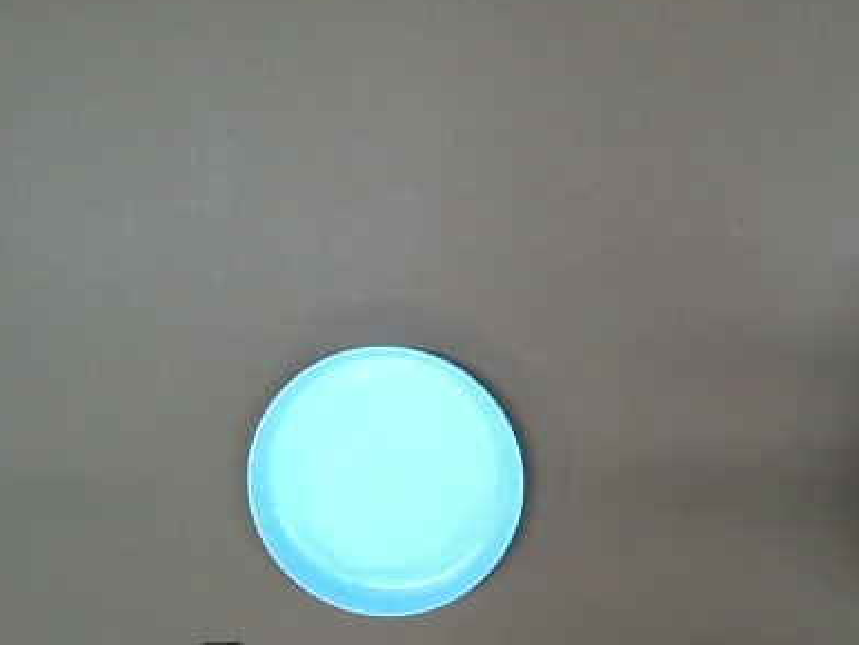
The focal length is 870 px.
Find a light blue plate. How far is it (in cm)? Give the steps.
Location: (386, 459)
Endpoints: (289, 384), (483, 577)
Span in pixels = √((483 − 289)² + (577 − 384)²) = 274 px
True span ≈ 18.5 cm
Depth = focal length × true span ÷ span in pixels = 870 × 18.5 ÷ 274 = 58.7 cm
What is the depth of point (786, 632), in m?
0.612
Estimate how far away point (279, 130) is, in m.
0.575
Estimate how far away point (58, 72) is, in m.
0.570
